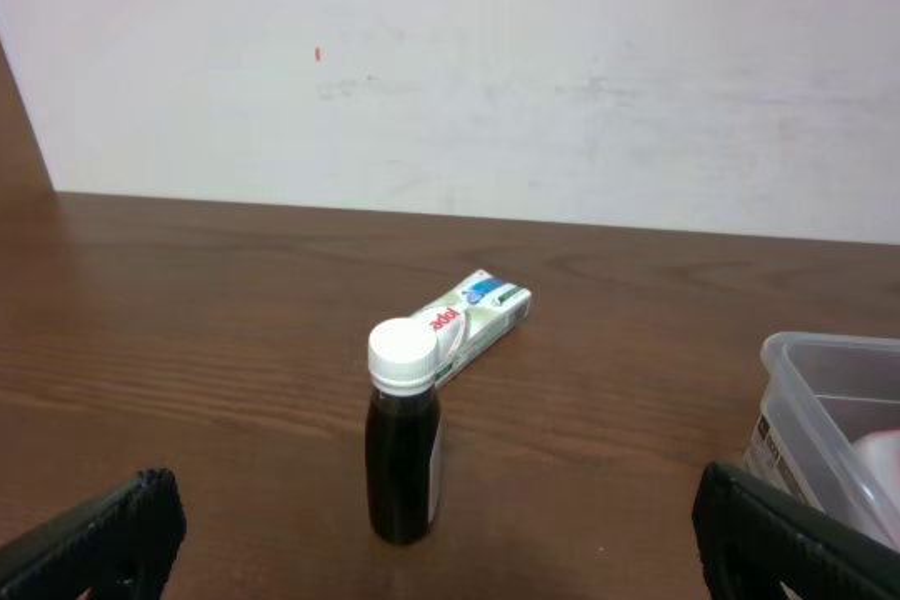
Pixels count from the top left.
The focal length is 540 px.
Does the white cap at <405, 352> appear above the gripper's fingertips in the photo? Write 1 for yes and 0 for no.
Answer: 1.
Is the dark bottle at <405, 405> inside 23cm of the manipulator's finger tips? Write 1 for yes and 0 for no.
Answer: 1
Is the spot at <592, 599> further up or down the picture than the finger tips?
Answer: Down.
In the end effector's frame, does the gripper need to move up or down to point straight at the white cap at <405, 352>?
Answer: Down.
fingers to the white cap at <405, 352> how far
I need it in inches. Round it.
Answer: 5in.
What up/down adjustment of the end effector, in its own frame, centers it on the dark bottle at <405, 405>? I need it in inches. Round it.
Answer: 3in down.
